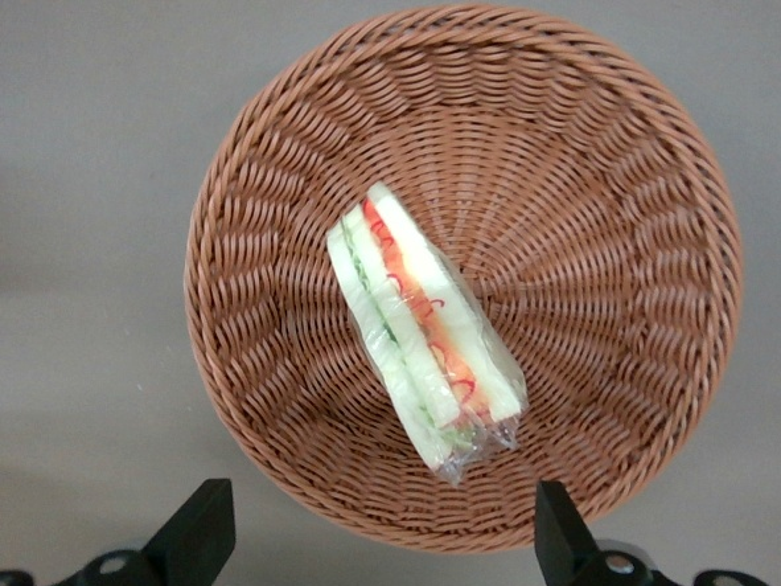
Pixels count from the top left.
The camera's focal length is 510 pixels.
| gap fingertips the pale triangular sandwich wedge | 82 mm |
| jaw tips to the round reddish-brown wicker basket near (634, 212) forward along the gripper's pointing direction | 143 mm |
| required lateral move for the round reddish-brown wicker basket | right |
